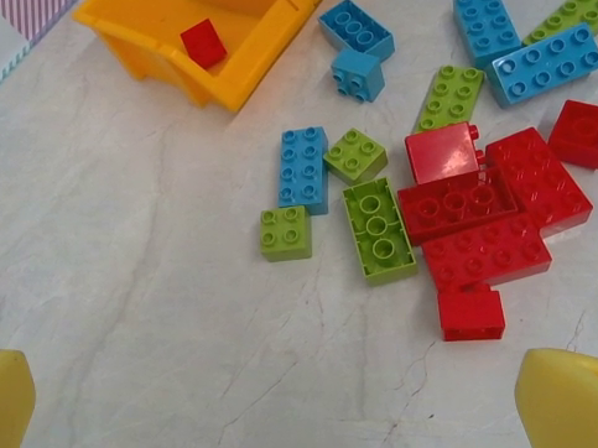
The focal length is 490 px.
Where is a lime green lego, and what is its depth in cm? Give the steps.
Pixel: (389, 261)
Endpoints: (362, 184), (394, 280)
Size in pixels = √((394 - 362)² + (280 - 184)²) = 101 px
True size ≈ 6.7 cm
Depth = focal length × true size / size in pixels = 490 × 6.7 / 101 = 32.5 cm
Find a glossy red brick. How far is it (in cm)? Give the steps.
Pixel: (587, 128)
Endpoints: (573, 162), (594, 105)
Size in pixels = √((594 - 573)² + (162 - 105)²) = 61 px
True size ≈ 3.6 cm
Depth = focal length × true size / size in pixels = 490 × 3.6 / 61 = 28.9 cm
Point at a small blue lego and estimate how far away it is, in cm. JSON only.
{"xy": [484, 24], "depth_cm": 35.3}
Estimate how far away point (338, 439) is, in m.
0.274
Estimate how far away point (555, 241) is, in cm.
28.5
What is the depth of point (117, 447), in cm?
31.5
